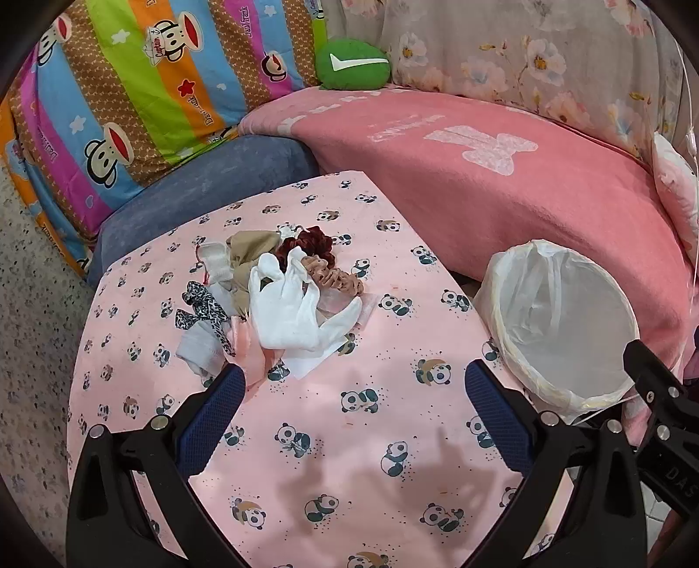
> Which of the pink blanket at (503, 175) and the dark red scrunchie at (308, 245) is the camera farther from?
the pink blanket
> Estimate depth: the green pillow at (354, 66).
about 35.8 inches
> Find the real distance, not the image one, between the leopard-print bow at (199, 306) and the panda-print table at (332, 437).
about 8.0 inches
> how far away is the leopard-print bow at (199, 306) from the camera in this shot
about 10.7 inches
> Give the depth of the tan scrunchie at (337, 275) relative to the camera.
about 10.5 inches
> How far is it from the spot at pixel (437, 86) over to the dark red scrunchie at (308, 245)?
about 43.2 inches
